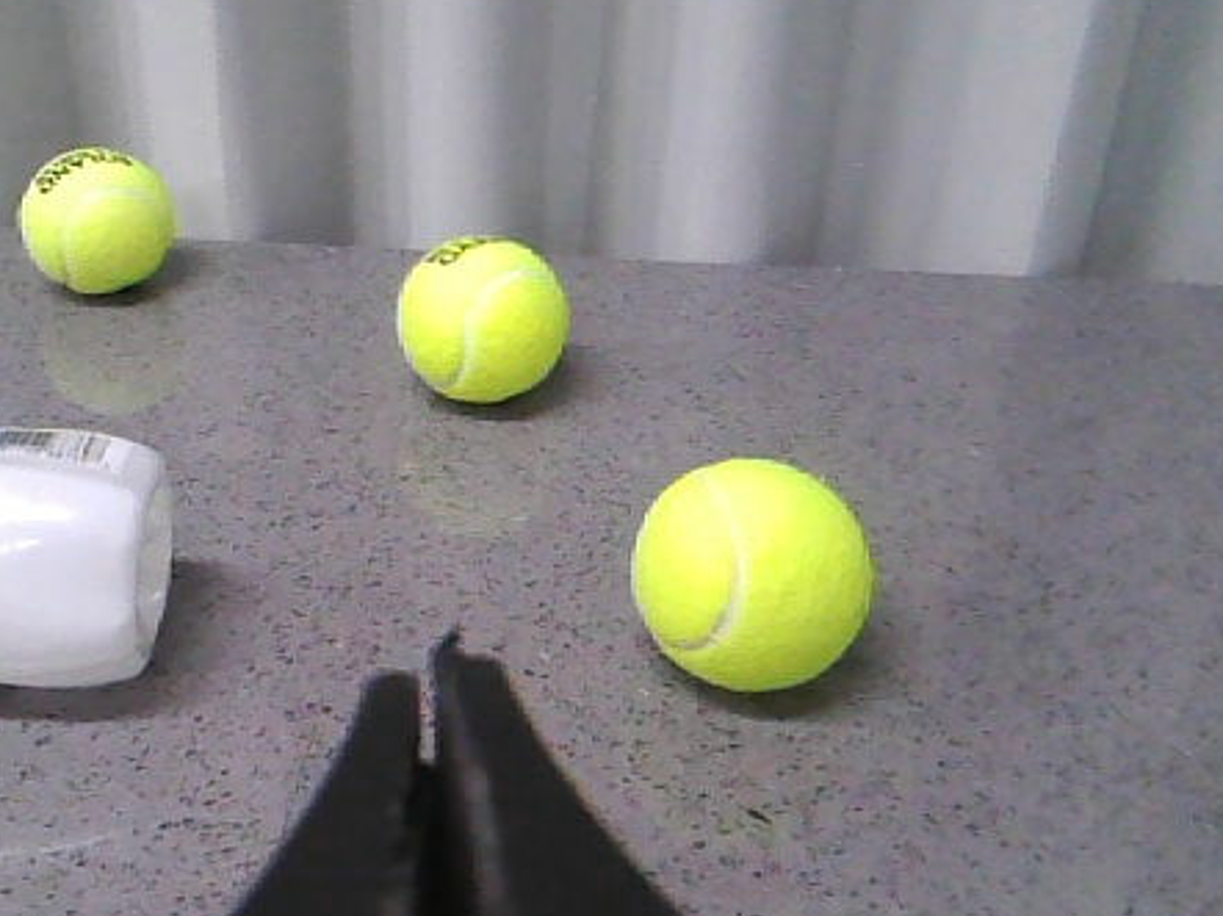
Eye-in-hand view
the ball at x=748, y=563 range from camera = 0.37m
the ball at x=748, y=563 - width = 0.07m
